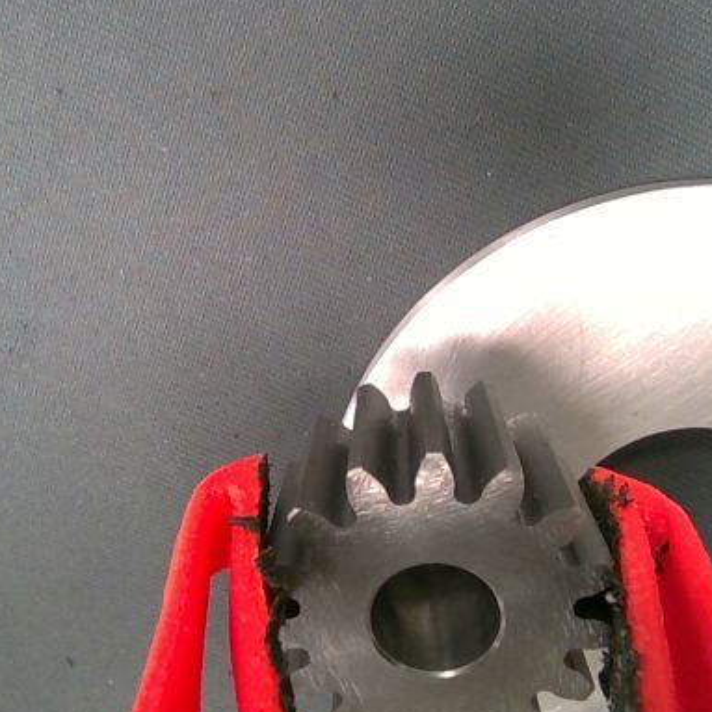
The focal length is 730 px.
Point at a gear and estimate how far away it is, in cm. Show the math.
Location: (437, 595)
Edge pixels: (279, 578), (607, 549)
Span in pixels = √((607 − 279)² + (578 − 549)²) = 329 px
Real span ≈ 3.6 cm
Depth = focal length × real span ÷ span in pixels = 730 × 3.6 ÷ 329 = 8.0 cm
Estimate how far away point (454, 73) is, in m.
0.12
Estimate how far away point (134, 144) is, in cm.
13.0
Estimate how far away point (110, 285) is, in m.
0.14
